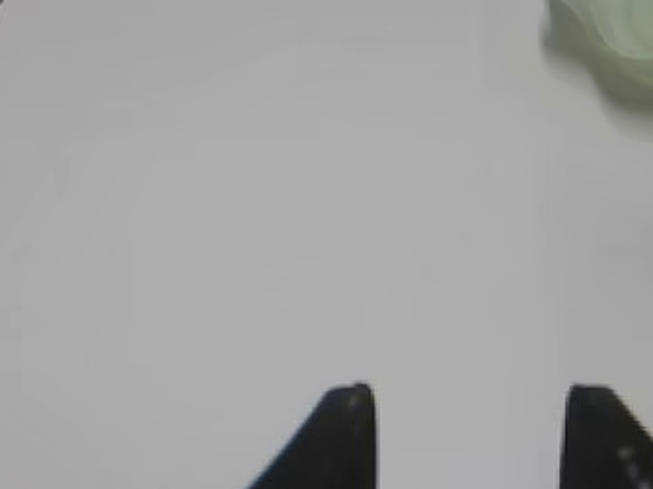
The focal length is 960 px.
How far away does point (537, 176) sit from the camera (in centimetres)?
48.1

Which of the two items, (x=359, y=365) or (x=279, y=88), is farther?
(x=279, y=88)

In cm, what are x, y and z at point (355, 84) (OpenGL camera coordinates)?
(1.7, 9.2, -54.8)

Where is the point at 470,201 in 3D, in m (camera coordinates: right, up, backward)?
(0.072, 0.021, -0.475)

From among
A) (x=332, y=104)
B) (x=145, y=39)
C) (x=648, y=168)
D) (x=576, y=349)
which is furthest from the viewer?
(x=145, y=39)

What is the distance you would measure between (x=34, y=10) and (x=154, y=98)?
0.437ft

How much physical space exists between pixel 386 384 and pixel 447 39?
24.4 cm

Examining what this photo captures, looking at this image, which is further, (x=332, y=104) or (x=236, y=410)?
(x=332, y=104)

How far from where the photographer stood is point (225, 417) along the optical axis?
41.3 cm

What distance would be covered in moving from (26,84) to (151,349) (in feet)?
0.733

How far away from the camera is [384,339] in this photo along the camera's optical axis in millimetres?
427

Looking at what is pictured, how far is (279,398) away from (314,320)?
0.137 feet

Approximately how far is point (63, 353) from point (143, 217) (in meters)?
0.083

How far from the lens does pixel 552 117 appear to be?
1.665ft

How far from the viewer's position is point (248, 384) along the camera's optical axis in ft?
1.386

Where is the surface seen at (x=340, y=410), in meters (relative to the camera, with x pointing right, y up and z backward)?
(0.002, -0.019, -0.110)

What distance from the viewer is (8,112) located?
572 millimetres

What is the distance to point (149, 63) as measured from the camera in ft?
1.925

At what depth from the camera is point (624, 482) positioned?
3.55 inches

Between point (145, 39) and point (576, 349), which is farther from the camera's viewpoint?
point (145, 39)

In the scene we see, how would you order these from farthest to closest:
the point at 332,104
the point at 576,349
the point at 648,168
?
1. the point at 332,104
2. the point at 648,168
3. the point at 576,349

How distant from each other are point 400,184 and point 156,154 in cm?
13.5

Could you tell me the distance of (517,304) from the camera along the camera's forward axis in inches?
16.87
